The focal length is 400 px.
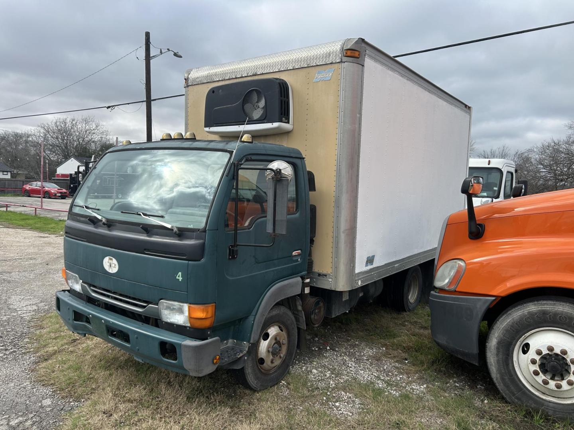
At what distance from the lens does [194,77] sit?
16.5 feet

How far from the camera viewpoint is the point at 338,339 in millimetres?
4801

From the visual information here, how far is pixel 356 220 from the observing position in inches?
156

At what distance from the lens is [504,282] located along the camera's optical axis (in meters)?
3.21

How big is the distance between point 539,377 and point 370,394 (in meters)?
1.32

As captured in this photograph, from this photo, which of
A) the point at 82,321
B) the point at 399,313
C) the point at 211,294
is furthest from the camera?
the point at 399,313

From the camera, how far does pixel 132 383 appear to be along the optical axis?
3.54 m

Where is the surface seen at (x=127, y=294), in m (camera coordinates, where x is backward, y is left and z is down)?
(-3.05, 1.21, 0.60)

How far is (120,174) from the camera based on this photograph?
11.5 feet

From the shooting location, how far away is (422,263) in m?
6.44

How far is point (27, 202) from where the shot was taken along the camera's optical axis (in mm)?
26906

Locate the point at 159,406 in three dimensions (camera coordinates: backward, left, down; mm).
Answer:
(-3238, 1021, 1538)

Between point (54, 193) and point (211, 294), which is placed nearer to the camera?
point (211, 294)

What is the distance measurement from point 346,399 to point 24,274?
6.69 metres

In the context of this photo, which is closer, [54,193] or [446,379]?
[446,379]

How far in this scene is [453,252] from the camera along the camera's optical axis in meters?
3.69

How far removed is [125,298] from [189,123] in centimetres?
271

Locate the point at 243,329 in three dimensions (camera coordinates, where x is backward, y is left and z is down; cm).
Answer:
(-322, 34, 91)

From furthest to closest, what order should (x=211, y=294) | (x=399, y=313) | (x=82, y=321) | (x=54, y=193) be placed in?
(x=54, y=193), (x=399, y=313), (x=82, y=321), (x=211, y=294)

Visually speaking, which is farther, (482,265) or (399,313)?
(399,313)

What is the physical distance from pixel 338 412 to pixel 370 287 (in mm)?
1944

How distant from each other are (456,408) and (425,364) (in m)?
0.80

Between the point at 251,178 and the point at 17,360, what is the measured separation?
10.0 ft
